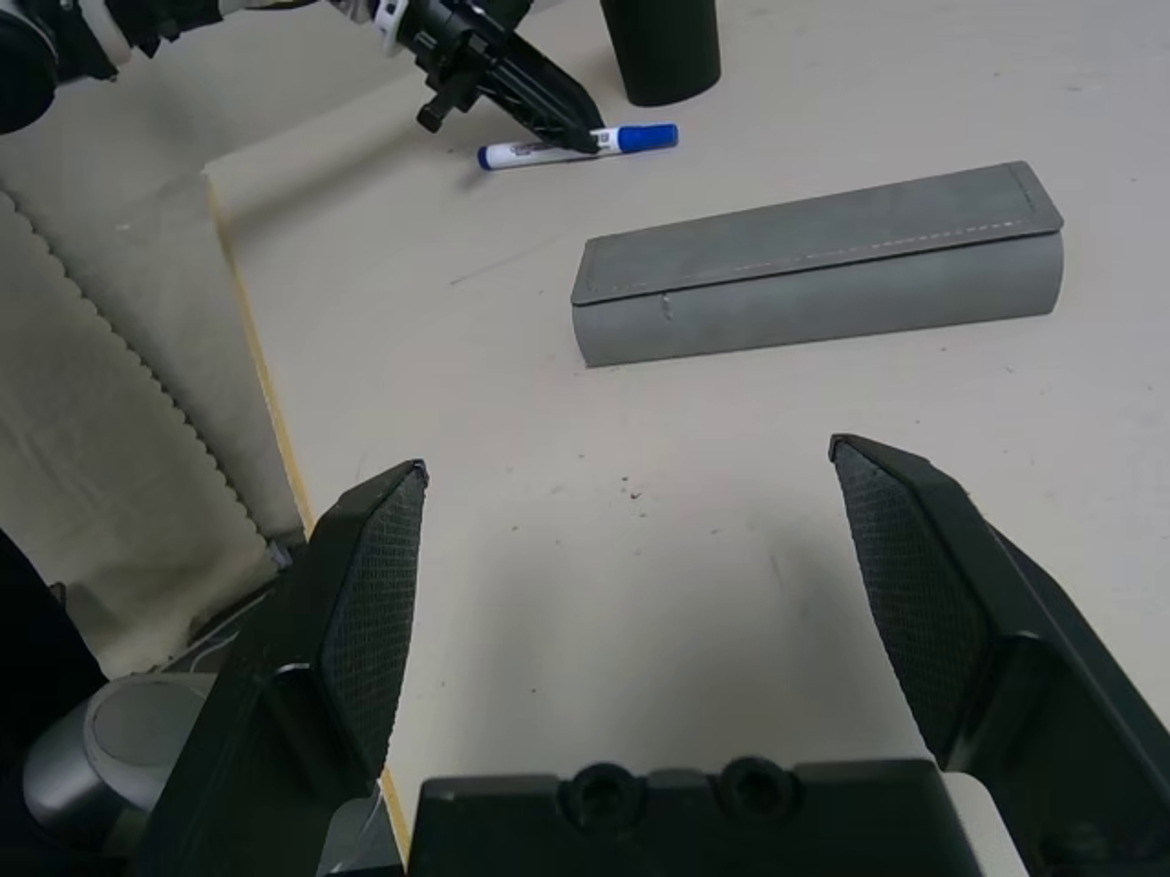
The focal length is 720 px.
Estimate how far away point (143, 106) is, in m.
0.827
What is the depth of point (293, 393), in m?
0.298
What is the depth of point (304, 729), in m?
0.083
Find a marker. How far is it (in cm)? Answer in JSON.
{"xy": [631, 137], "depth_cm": 37.2}
